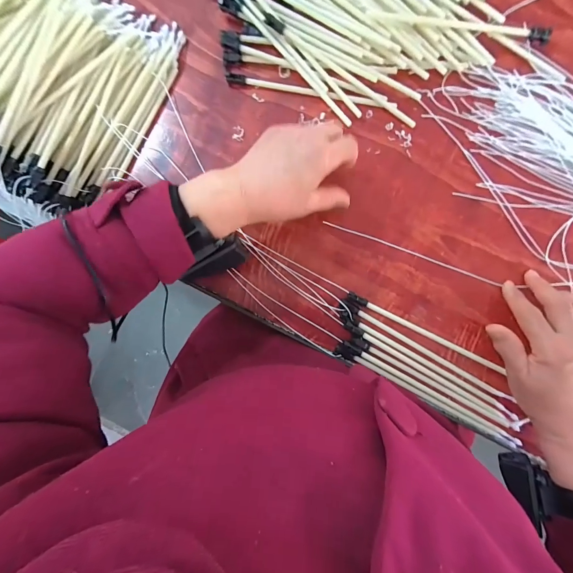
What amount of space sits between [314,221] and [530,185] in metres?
0.244

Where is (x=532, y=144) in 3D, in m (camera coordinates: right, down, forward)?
(0.275, -0.159, 0.339)

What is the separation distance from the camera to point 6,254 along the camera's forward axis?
224mm

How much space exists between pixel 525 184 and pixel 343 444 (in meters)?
0.353

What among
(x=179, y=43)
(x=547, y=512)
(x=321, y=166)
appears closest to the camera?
(x=321, y=166)

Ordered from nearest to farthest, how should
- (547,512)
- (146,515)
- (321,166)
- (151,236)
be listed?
(146,515) < (151,236) < (321,166) < (547,512)

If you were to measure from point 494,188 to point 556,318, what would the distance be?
0.498ft

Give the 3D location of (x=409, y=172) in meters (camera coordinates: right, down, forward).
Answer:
(0.142, -0.132, 0.351)

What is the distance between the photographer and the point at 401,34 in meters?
0.326

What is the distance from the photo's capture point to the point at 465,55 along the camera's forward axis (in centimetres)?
33.1

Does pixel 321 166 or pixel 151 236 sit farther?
pixel 321 166

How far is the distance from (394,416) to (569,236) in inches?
12.18

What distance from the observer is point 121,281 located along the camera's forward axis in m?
0.251

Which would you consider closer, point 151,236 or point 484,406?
point 151,236

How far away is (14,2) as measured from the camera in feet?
1.042

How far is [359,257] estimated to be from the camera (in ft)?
1.160

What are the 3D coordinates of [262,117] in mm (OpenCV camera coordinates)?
(-29, -203, 364)

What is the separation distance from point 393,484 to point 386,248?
0.823 ft

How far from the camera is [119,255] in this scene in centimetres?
23.9

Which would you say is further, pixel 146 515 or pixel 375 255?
pixel 375 255

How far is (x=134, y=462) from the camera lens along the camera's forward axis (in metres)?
0.137

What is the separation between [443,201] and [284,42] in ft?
0.829

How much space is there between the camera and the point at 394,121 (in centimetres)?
35.1
